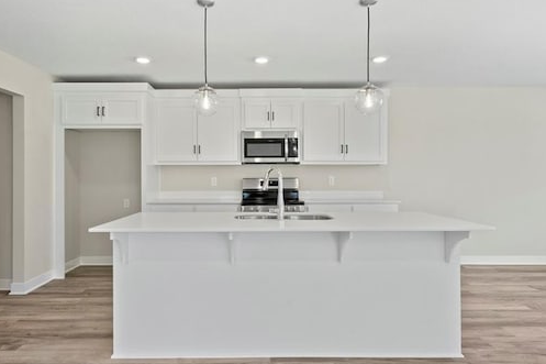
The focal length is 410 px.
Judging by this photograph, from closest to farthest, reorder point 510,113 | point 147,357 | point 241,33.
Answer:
point 147,357 < point 241,33 < point 510,113

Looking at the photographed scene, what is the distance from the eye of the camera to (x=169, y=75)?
4.54 metres

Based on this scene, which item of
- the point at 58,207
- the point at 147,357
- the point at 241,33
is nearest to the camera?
the point at 147,357

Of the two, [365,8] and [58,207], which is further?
[58,207]

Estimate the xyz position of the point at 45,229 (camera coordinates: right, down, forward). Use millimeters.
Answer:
(-2465, 511, 4333)

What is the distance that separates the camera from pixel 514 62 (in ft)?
13.9

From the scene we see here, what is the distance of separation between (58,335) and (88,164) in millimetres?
2734

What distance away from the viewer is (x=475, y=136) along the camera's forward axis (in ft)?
17.7

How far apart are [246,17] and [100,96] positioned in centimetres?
240

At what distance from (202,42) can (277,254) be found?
6.27 ft

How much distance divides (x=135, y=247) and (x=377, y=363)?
169 cm

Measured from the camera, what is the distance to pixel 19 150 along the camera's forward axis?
3.94 m

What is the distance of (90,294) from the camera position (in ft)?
13.1

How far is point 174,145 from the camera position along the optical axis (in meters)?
4.89

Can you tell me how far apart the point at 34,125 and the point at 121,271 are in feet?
7.87

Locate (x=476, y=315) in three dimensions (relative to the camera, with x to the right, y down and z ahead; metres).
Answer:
(1.67, 1.10, 3.51)

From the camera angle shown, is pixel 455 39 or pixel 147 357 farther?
pixel 455 39

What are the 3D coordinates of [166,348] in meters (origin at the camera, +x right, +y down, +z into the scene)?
(-0.69, 1.07, 2.64)

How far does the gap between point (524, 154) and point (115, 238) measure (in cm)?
513

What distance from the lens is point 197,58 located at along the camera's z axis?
3.90 meters

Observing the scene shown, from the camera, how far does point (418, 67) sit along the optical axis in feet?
14.4

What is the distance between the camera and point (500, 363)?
104 inches

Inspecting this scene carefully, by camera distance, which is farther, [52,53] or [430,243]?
[52,53]
